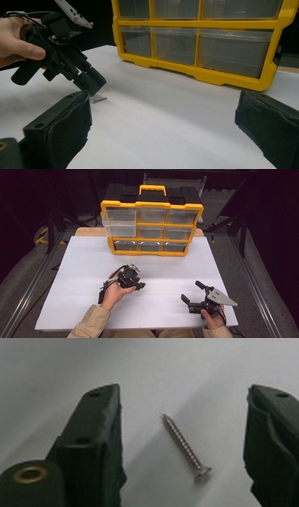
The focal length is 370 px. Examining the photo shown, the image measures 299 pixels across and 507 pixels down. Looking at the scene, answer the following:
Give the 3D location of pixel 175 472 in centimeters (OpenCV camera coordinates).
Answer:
(0.9, 1.7, 12.6)

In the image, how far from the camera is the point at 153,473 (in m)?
0.124

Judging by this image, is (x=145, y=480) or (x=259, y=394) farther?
(x=145, y=480)

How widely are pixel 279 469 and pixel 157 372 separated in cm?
6.6

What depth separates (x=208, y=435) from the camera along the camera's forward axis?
0.132m

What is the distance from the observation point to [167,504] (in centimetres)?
12.2

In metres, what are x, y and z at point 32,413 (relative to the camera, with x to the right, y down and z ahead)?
(-0.039, -0.003, 0.124)

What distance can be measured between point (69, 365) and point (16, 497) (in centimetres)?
7.0

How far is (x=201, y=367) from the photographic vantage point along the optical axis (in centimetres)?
13.9

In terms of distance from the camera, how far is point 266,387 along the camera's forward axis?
101 millimetres

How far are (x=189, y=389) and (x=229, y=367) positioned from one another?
0.019m

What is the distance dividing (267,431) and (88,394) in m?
0.049

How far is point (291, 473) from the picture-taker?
7.7cm

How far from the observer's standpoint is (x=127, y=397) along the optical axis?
131 mm

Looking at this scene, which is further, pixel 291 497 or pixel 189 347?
pixel 189 347

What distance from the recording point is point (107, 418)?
0.088 meters

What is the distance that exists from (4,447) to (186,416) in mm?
62

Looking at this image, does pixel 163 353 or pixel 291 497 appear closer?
pixel 291 497

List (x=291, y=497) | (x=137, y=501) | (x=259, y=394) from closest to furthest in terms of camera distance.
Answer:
(x=291, y=497)
(x=259, y=394)
(x=137, y=501)

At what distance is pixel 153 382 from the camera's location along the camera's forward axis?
13.4 cm

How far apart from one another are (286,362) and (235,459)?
0.046 m

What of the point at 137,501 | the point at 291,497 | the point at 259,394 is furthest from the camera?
the point at 137,501

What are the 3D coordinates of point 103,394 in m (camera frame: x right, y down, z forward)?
(-0.012, -0.008, 0.102)
